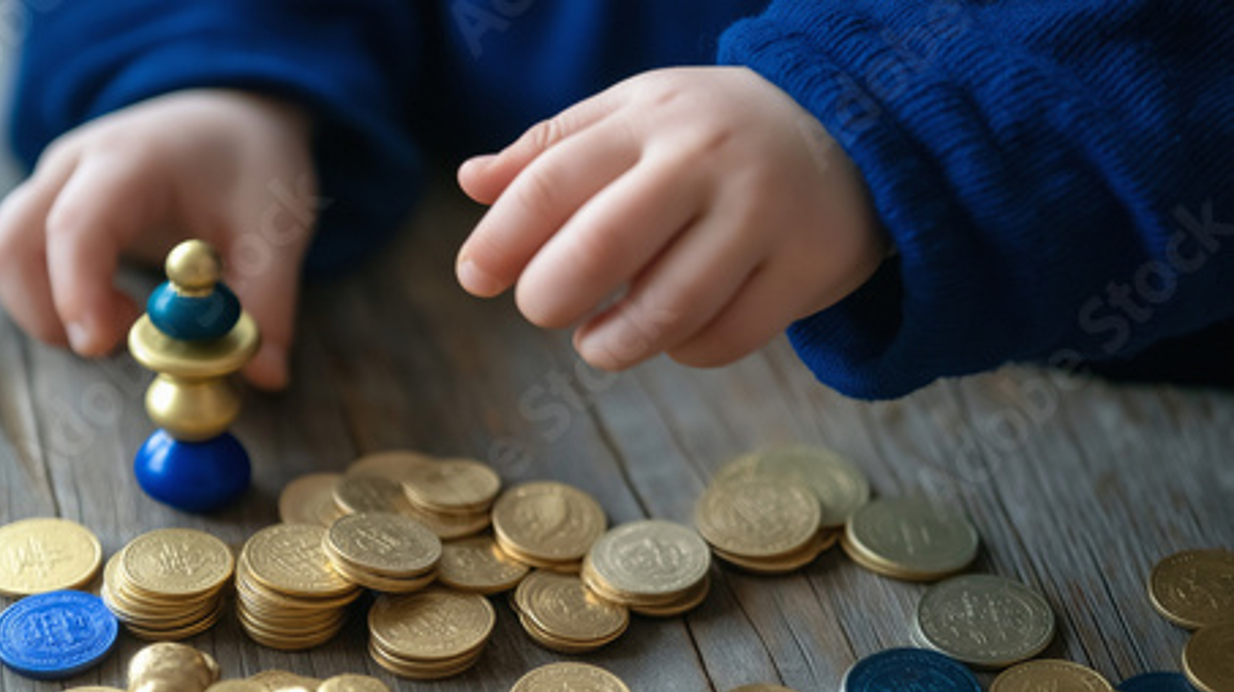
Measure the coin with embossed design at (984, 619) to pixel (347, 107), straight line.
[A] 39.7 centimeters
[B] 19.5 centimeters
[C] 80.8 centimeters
B
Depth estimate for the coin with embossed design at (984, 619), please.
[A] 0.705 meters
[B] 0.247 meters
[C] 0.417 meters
C
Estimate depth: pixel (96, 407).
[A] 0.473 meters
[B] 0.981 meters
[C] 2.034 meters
A
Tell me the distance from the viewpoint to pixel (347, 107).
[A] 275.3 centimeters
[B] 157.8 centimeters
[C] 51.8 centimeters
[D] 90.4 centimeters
C
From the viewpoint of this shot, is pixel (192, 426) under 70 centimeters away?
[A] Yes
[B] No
A
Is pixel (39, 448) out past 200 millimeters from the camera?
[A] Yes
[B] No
A
